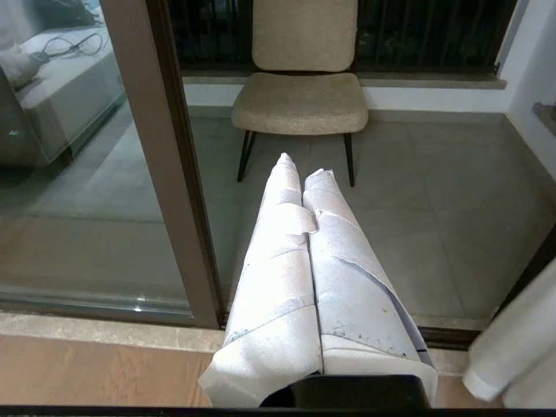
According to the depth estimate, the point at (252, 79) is one hundred ninety-five centimetres from the camera.
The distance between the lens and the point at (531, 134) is one hundred eighty-nine centimetres.
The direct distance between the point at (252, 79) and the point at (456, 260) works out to one hundred thirty-one centimetres.
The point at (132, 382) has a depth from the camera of one hundred twelve centimetres.
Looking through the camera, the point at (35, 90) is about seventy-five centimetres away.
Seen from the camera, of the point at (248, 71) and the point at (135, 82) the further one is the point at (248, 71).
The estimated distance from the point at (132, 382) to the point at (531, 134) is two hundred nine centimetres.
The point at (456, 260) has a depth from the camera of one hundred fifty-four centimetres.
